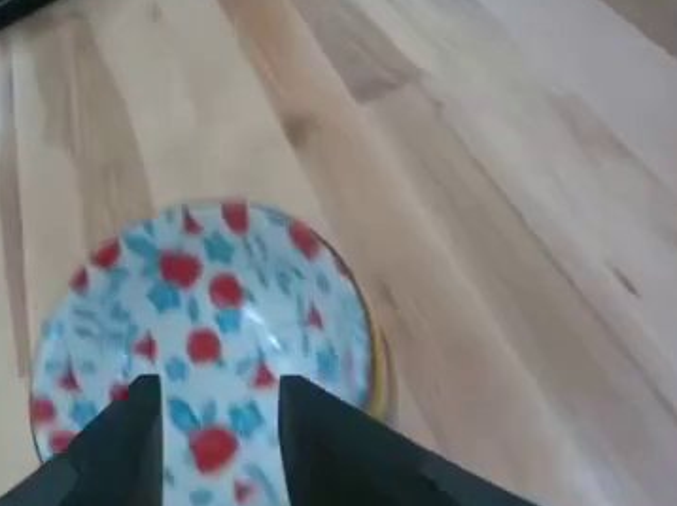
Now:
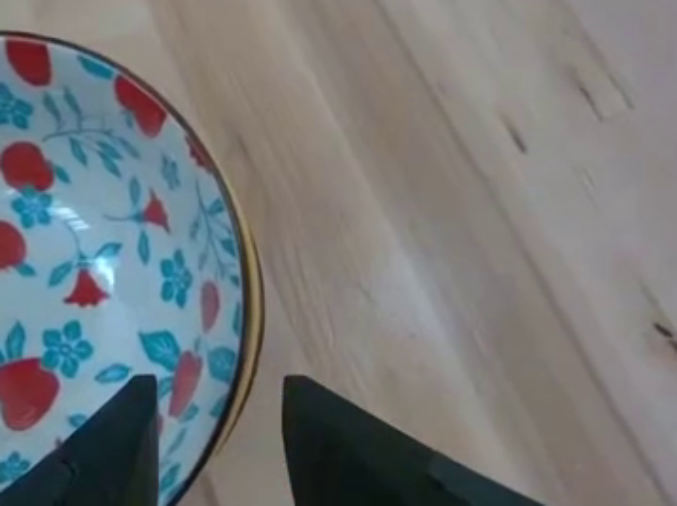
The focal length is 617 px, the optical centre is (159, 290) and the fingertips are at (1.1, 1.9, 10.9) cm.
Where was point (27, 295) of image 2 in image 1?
[219, 381]
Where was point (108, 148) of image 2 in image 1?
[283, 275]
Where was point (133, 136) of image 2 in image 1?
[300, 264]
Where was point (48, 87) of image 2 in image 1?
[245, 234]
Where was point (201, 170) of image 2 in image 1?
[343, 280]
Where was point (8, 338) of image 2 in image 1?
[204, 411]
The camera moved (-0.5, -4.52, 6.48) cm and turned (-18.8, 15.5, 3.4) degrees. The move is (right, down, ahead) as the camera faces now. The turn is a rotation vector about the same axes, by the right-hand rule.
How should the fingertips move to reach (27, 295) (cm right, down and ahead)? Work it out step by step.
Match in image 1: (219, 381)
Lens distortion: small
Without the rotation = (219, 381) rotated by (18.8, -15.5, -3.4) degrees = (48, 177)
Disparity in y = 177 - 295 = -118 px
Pixels from centre = 177 - 290 = -113 px
Depth = (focal length * move down - pixels from centre * move ahead) / disparity = (617 * (-4.52) - (-113) * 6.48) / (-118) = (-2788.84 - (-732.24)) / (-118) = -2056.6 / (-118) = 17.4 cm
Right of the camera = (x - centre x) * depth / focal length = (27 - 159) * 17.4 / 617 = -3.7 cm
Down from the camera = (y - centre y) * depth / focal length = (295 - 290) * 17.4 / 617 = 0.1 cm
Offset = (right, down, depth) - fingertips = (-3.7, 0.1, 17.4) - (1.1, 1.9, 10.9) = (-4.8, -1.8, 6.5) cm
Would the fingertips close on that exact spot? no
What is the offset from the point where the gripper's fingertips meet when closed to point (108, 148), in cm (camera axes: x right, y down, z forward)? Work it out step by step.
Match in image 1: (283, 275)
Lens distortion: small
Without the rotation = (283, 275) rotated by (18.8, -15.5, -3.4) degrees = (108, 61)
Disparity in y = 61 - 148 = -87 px
Pixels from centre = 61 - 290 = -229 px
Depth = (focal length * move down - pixels from centre * move ahead) / disparity = (617 * (-4.52) - (-229) * 6.48) / (-87) = (-2788.84 - (-1483.92)) / (-87) = -1304.92 / (-87) = 15.0 cm
Right of the camera = (x - centre x) * depth / focal length = (108 - 159) * 15.0 / 617 = -1.2 cm
Down from the camera = (y - centre y) * depth / focal length = (148 - 290) * 15.0 / 617 = -3.5 cm
Offset = (right, down, depth) - fingertips = (-1.2, -3.5, 15.0) - (1.1, 1.9, 10.9) = (-2.3, -5.4, 4.1) cm
Would the fingertips close on that exact spot? no
